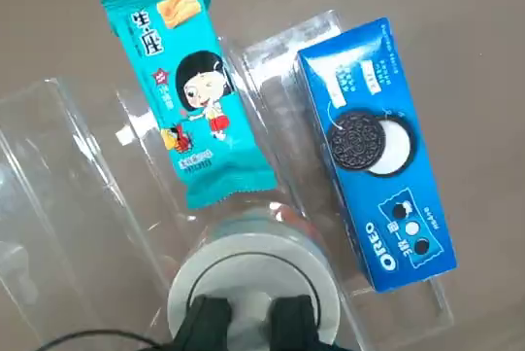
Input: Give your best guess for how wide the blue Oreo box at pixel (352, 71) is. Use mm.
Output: ~63 mm.
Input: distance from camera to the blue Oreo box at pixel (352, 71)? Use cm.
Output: ~23.8 cm.
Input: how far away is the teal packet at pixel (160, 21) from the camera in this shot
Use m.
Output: ~0.193 m.
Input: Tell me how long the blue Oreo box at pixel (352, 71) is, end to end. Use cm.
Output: ~17.3 cm.
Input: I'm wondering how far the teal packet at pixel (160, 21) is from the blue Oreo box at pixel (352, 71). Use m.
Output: ~0.118 m.
